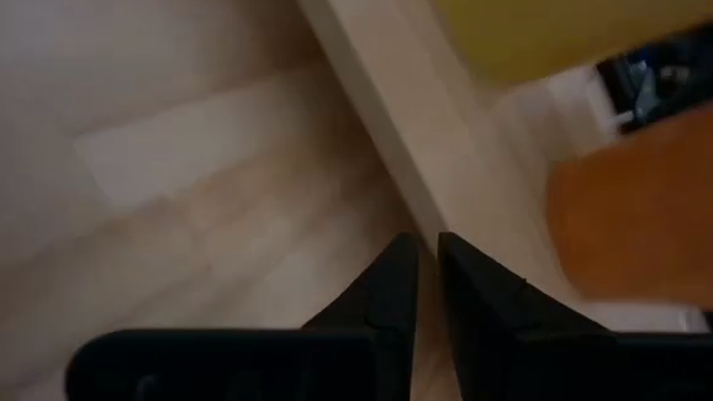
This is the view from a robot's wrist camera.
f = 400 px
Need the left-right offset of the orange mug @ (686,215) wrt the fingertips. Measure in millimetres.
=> right by 95 mm
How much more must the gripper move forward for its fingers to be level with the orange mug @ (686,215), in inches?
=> approx. 1.3 in
